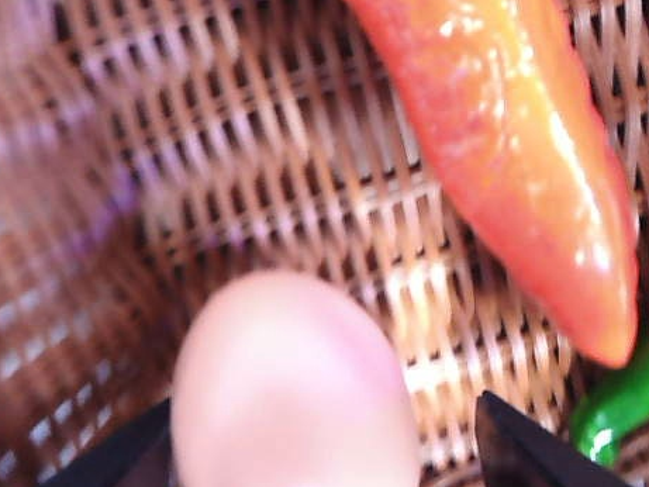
What's the distance from my viewpoint to the basket at (x=294, y=201) (centimeters)?
13.6 cm.
What's the distance from my viewpoint to the carrot at (x=490, y=131) (centimeters)?
10.6 cm.
What's the distance from my viewpoint to pixel (x=508, y=275) (centimeters)?
14.1 cm.
What's the distance from my viewpoint to pixel (x=462, y=54) (centimeters)?
10.1 cm.
What's the distance from my viewpoint to the egg at (x=296, y=431) (centimeters)?
10.3 cm.
